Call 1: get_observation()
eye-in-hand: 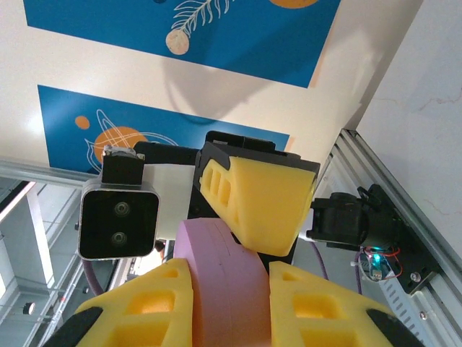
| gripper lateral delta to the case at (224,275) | Left: 0.1 inches. |
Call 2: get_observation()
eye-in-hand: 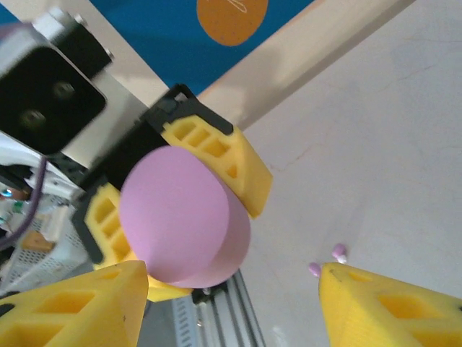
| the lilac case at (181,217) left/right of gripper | Left. |
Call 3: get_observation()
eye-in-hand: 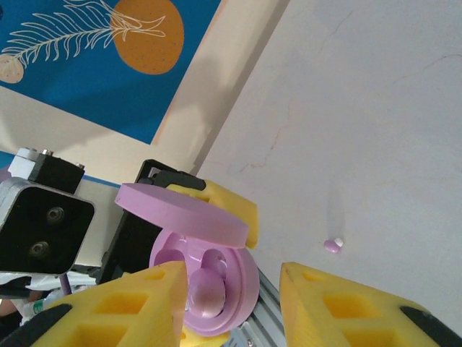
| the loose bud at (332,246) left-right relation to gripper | Right. |
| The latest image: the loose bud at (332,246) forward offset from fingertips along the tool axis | 9.5 inches. |
